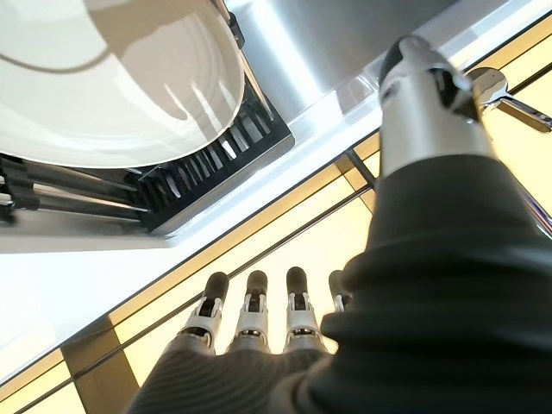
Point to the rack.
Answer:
(208, 155)

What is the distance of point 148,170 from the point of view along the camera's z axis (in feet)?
1.047

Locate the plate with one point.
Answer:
(113,78)

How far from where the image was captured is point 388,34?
28.3 cm

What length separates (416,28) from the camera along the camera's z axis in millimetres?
279

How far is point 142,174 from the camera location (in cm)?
32.2

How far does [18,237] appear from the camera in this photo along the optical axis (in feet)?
0.618

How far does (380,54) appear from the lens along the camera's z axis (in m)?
0.284
